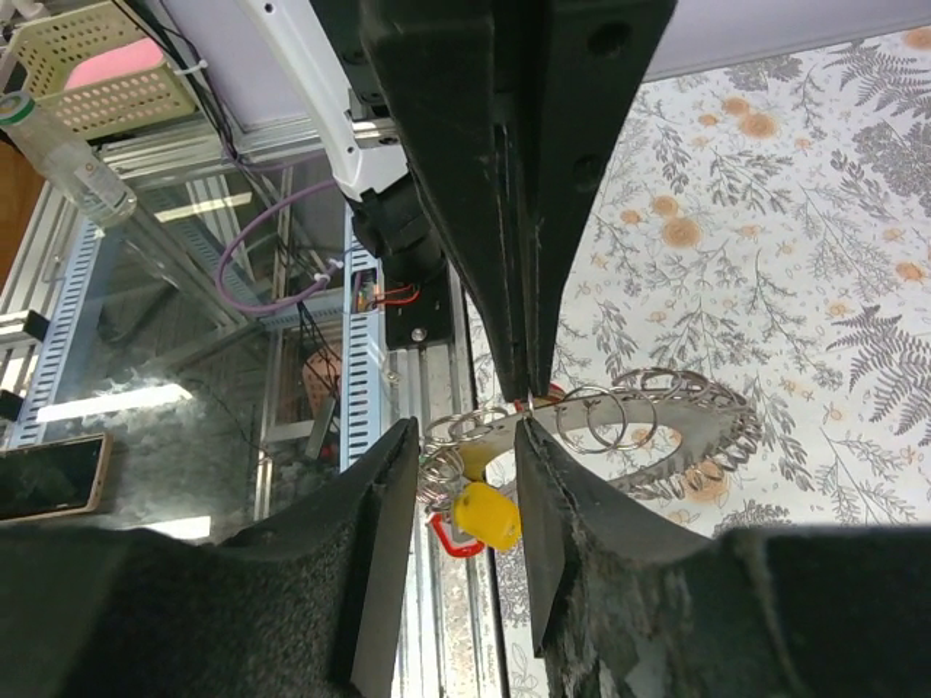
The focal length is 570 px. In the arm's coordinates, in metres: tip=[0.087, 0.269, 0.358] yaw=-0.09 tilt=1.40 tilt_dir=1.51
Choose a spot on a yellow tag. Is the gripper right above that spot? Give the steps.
Yellow tag: at (486, 515)
Where the gripper would land: (548, 596)
Error right in the image: about -0.010 m
Error up in the image: about 0.001 m
Image right, in the arm's axes = (cos(yaw), sin(yaw)) = (cos(-0.09), sin(-0.09)) = (0.996, -0.090)
Image up, in the arm's axes = (-sin(yaw), cos(yaw)) = (0.090, 0.996)
Move = error right * image right + error up * image up = -0.010 * (0.996, -0.090) + 0.001 * (0.090, 0.996) = (-0.010, 0.002) m
Goal = tip + move = (0.087, 0.269) + (-0.010, 0.002) = (0.077, 0.271) m
Length of the move = sqrt((-0.010)^2 + 0.002^2) = 0.010 m
Lined up (within 0.02 m)? 0.010 < 0.02, so yes
